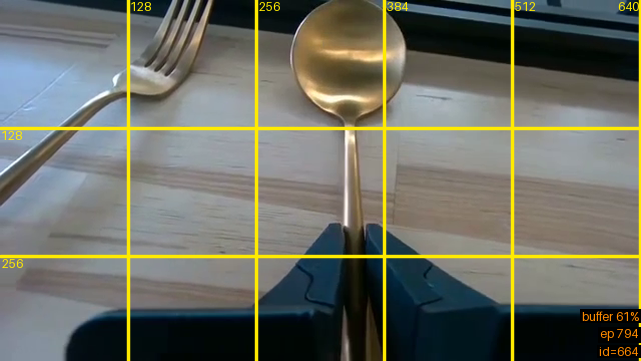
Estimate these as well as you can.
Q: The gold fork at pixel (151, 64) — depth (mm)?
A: 139 mm
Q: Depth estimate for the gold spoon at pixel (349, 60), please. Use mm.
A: 134 mm
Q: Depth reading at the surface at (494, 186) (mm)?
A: 119 mm
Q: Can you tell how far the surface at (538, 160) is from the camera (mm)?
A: 126 mm
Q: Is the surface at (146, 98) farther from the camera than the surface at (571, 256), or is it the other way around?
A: the surface at (146, 98)
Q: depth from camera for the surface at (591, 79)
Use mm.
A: 149 mm
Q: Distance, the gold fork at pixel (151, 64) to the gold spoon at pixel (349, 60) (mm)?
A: 85 mm
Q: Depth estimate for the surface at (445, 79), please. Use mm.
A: 144 mm
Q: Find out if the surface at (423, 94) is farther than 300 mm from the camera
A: no
